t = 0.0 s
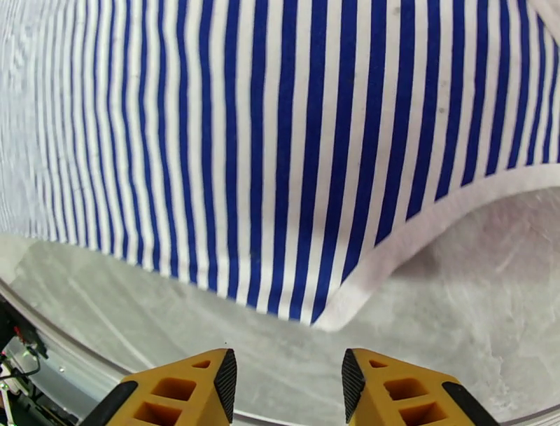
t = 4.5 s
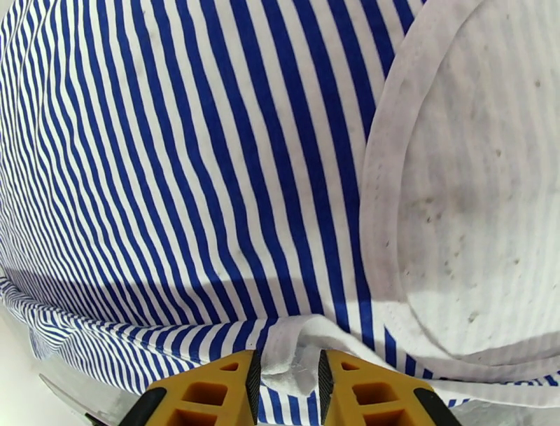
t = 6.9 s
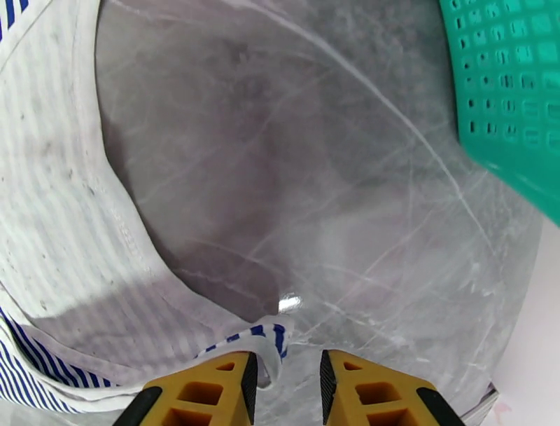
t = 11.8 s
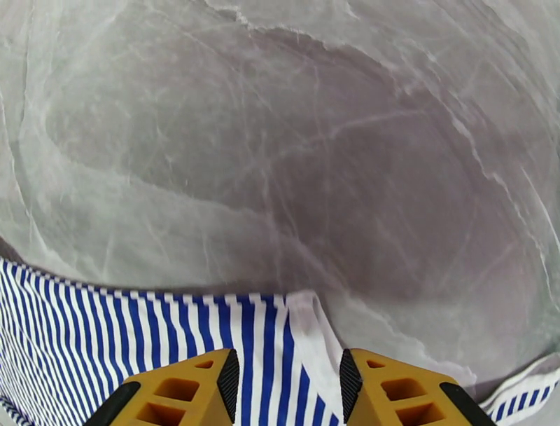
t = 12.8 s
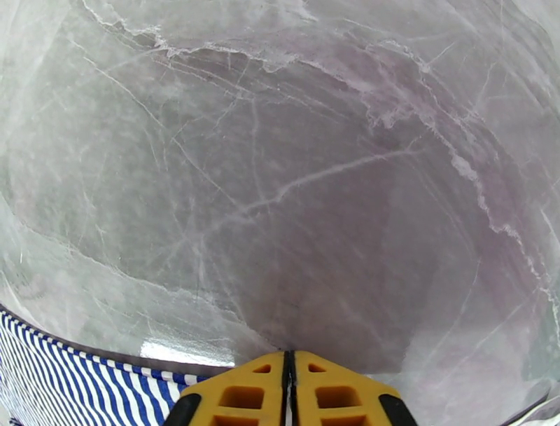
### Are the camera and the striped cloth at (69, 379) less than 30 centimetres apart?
yes

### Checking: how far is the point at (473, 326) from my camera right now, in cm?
8.6 centimetres

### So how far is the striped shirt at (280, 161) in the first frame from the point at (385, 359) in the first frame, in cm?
7.2 centimetres

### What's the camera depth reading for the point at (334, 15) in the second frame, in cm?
6.9 centimetres

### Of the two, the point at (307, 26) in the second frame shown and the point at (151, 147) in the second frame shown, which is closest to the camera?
the point at (307, 26) in the second frame shown

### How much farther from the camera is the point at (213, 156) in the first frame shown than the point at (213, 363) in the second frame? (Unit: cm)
2.6 centimetres

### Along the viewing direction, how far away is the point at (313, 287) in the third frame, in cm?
13.8 centimetres

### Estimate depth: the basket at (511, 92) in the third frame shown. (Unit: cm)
8.1 centimetres

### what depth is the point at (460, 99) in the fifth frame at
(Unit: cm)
7.6 centimetres

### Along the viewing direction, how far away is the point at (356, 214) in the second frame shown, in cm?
9.3 centimetres

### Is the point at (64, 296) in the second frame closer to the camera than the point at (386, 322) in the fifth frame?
no

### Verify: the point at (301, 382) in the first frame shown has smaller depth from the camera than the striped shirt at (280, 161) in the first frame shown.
no

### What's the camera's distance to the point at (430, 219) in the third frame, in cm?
14.6 centimetres

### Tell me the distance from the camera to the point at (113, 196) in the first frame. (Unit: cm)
11.7 centimetres

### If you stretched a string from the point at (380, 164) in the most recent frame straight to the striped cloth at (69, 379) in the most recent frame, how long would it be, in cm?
18.5 centimetres

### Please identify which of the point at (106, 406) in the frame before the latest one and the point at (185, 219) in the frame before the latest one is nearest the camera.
the point at (106, 406) in the frame before the latest one

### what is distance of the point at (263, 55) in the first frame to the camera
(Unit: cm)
8.5 centimetres

